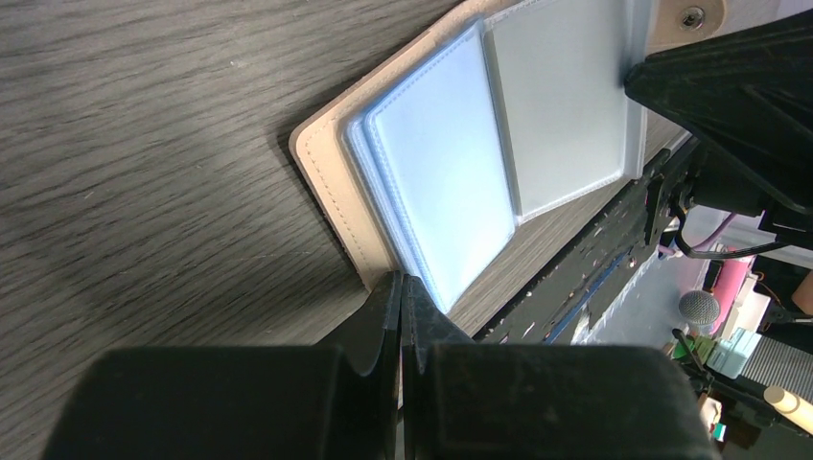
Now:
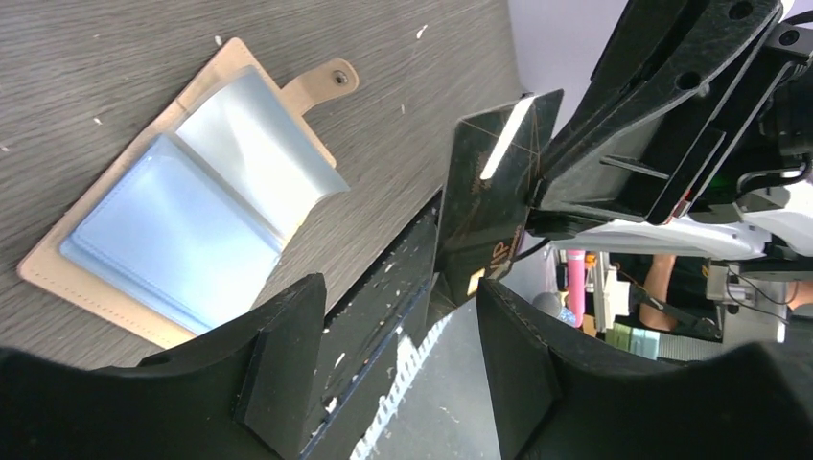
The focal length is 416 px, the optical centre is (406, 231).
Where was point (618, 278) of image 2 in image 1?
[756, 289]
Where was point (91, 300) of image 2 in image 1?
[351, 209]
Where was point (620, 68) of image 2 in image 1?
moved
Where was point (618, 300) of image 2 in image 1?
[749, 312]
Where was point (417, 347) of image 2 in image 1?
[589, 328]
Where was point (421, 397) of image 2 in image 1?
hidden
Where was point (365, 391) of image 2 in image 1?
hidden
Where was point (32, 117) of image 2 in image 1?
out of view
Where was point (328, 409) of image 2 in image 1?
hidden
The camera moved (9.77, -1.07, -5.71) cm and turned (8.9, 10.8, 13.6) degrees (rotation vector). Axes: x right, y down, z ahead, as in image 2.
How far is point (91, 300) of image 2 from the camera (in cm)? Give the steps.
In image 1: (351, 209)
Lens distortion: small
Corrected for the turn = (351, 209) rotated by (-8.9, -10.8, -13.6) degrees = (272, 298)
Disparity in x = 272 - 91 = 181 px
Pixels from centre = 272 - 406 = -134 px
Depth = (focal length · move right - pixels from centre · move ahead) / disparity = (416 · 9.77 - (-134) · (-5.71)) / 181 = (4064.32 - 765.14) / 181 = 3299.18 / 181 = 18.2 cm
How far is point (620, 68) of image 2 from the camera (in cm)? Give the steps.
In image 1: it moved, so can't triangulate
Depth ≈ 17.8 cm
